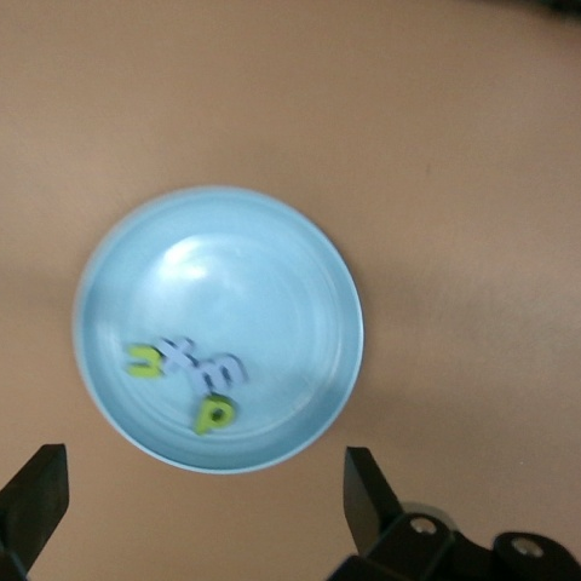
From the fingertips, how far forward (along the gripper axis) is the glossy medium blue round plate seen at (216, 327), in centimeters? Number only.
Answer: 18.3
does the gripper's pointing line pass within 5 centimeters of the glossy medium blue round plate seen at (216, 327)
Reply YES or NO.
Answer: YES.
